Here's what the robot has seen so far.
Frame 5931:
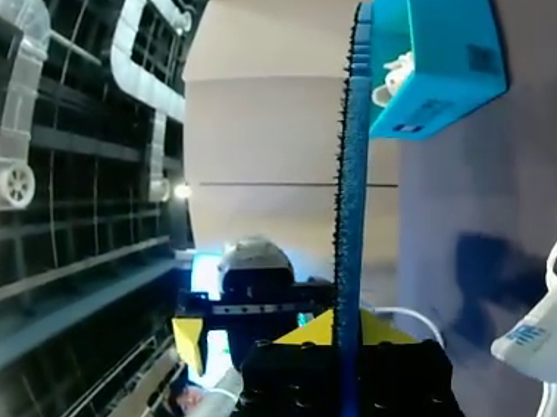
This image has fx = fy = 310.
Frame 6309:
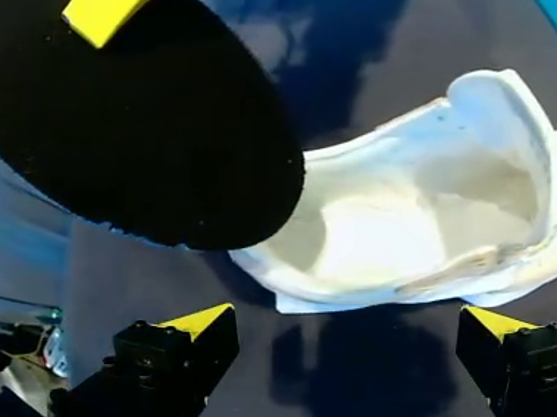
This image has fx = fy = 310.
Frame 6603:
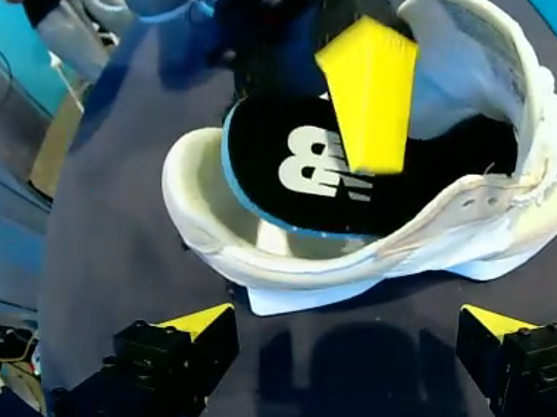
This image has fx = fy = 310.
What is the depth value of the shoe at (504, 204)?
0.3 ft.
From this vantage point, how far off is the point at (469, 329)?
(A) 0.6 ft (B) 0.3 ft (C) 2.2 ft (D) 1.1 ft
B
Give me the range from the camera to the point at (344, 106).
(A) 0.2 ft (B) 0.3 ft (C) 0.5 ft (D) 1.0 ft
B
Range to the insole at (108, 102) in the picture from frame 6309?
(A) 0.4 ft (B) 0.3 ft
B
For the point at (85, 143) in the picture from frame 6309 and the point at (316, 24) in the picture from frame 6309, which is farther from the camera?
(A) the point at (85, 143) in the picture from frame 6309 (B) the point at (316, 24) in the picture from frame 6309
B
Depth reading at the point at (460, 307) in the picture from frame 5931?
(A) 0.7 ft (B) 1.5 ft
B
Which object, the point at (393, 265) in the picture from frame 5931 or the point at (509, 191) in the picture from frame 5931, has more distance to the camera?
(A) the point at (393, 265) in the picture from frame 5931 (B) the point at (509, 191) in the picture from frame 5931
A
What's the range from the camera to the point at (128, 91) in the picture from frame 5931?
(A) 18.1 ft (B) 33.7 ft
A
